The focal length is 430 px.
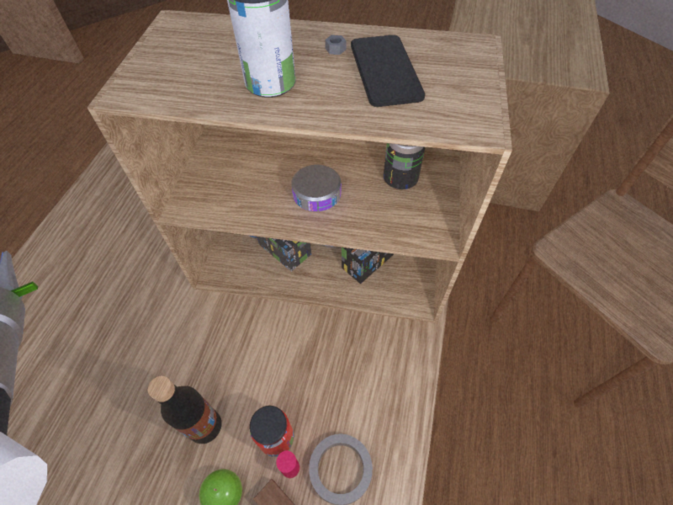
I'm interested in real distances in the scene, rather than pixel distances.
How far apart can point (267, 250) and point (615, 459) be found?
50.32 inches

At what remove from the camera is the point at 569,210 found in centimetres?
190.6

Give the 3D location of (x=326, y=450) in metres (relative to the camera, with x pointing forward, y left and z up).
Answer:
(0.738, 0.017, -0.342)

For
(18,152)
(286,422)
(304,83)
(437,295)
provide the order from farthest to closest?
(18,152)
(437,295)
(286,422)
(304,83)

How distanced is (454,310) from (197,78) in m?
1.32

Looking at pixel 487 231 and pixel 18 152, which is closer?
pixel 487 231

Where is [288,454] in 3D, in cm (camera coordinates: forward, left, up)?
(67.4, 7.6, -31.7)

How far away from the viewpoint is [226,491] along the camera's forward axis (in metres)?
0.66

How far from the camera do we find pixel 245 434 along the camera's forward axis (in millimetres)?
755

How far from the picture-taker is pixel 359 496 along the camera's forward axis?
0.68 m

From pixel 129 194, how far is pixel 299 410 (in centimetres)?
69.4

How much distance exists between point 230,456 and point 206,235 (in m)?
0.45

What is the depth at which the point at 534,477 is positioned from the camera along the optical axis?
1.31m

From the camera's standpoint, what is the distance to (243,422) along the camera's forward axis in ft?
2.52

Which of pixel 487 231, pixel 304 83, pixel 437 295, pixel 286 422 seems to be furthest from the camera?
pixel 487 231

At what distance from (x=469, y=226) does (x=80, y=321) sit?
78.8 centimetres

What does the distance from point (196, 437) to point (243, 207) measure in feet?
1.28

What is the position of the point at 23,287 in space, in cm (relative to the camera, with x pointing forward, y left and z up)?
(46.7, 34.2, -3.8)

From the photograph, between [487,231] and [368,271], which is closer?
[368,271]

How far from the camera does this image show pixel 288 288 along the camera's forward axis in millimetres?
912

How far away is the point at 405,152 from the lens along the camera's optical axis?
686 mm

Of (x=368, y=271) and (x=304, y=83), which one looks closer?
(x=304, y=83)

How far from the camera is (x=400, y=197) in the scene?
0.75 meters
